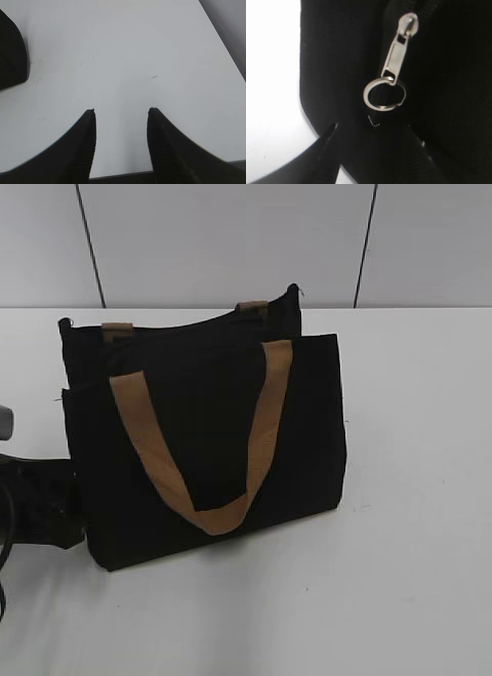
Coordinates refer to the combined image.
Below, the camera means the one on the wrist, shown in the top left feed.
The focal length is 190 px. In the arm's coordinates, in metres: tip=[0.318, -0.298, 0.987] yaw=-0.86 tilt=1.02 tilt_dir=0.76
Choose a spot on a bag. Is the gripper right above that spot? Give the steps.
Bag: at (12, 50)
Where the gripper would land: (130, 175)
Error right in the image ≈ -0.217 m
Error up in the image ≈ 0.216 m
Image right, in the arm's axes = (cos(yaw), sin(yaw)) = (cos(-0.86), sin(-0.86)) = (0.652, -0.758)
Image up, in the arm's axes = (-sin(yaw), cos(yaw)) = (0.758, 0.652)
Move = error right * image right + error up * image up = -0.217 * (0.652, -0.758) + 0.216 * (0.758, 0.652) = (0.022, 0.305) m
Target = tip + move = (0.318, -0.298) + (0.022, 0.305) = (0.340, 0.007) m
Distance to move = sqrt(0.022^2 + 0.305^2) = 0.306 m
Lined up (within 0.02 m)? 0.306 >= 0.02, so no
